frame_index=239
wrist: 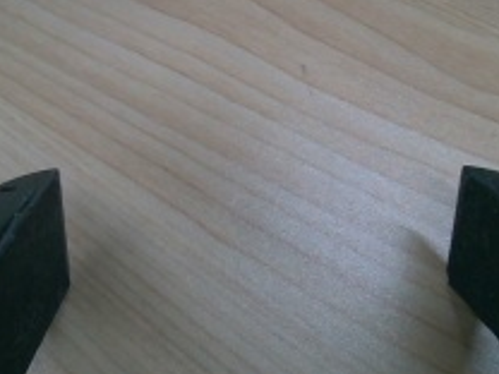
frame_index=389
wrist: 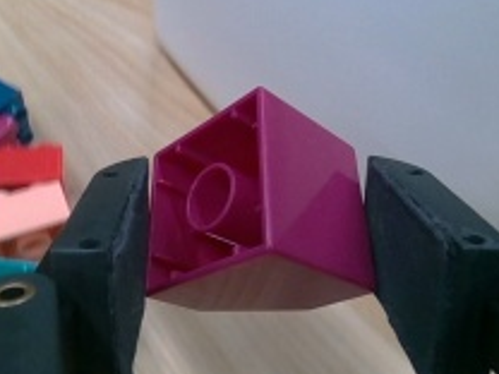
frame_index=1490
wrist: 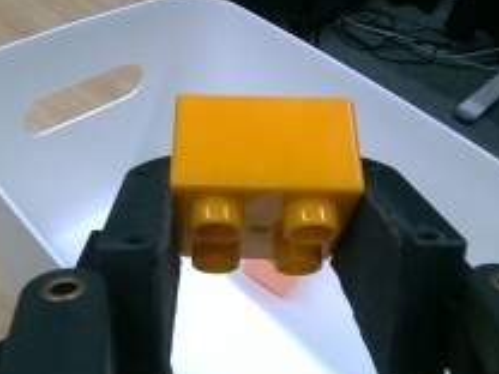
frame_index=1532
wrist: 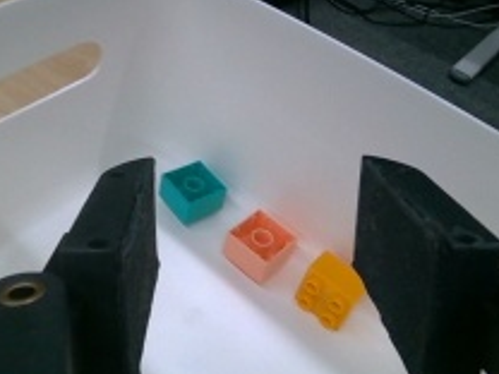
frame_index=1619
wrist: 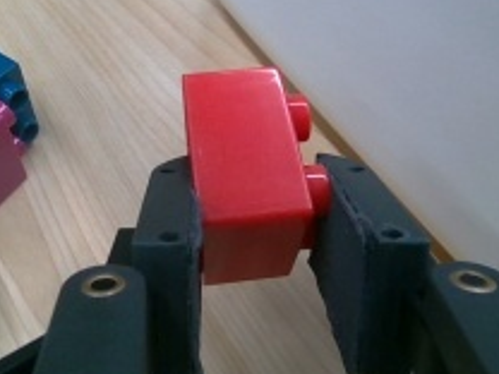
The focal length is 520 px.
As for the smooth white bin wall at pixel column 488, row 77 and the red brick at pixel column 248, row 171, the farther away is the smooth white bin wall.
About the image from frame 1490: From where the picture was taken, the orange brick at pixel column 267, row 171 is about 9 centimetres away.
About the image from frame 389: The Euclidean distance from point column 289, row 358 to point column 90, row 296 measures 15 centimetres.
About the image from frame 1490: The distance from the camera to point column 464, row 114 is 169 centimetres.
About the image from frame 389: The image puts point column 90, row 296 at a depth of 7 centimetres.
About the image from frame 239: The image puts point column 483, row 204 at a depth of 8 centimetres.
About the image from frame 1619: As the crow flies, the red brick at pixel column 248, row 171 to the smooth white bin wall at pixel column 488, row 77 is 6 centimetres.
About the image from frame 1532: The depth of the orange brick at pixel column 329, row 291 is 29 centimetres.
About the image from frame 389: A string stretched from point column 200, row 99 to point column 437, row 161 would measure 16 centimetres.
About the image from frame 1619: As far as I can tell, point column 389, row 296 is 8 centimetres from the camera.
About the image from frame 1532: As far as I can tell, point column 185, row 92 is 32 centimetres from the camera.
